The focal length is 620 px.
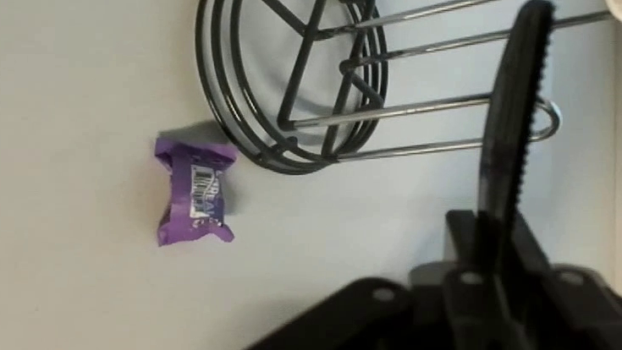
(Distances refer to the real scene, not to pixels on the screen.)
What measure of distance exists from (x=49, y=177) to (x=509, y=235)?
262 mm

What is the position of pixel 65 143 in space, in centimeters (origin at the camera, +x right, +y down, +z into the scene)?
(-12.8, -1.7, 34.0)

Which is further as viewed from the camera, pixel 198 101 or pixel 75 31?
pixel 198 101

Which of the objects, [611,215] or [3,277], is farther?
[611,215]

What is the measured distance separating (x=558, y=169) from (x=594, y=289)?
76.2 cm

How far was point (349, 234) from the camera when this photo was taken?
1.654 feet

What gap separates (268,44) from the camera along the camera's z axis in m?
0.445

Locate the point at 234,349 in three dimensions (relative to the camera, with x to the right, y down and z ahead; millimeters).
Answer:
(-50, 116, 416)

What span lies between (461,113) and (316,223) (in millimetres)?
242

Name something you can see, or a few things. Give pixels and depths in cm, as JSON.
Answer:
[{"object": "purple wrapper", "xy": [195, 196], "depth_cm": 36.9}]

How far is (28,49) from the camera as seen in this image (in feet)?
1.077

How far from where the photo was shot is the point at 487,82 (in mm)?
680

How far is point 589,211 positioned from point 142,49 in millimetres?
754

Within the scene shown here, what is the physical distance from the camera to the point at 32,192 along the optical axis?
32.7 centimetres

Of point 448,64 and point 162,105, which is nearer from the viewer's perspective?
point 162,105

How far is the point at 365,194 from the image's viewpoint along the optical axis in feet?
1.707

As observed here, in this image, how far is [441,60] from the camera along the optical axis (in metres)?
0.612

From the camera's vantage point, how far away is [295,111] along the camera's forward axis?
462mm
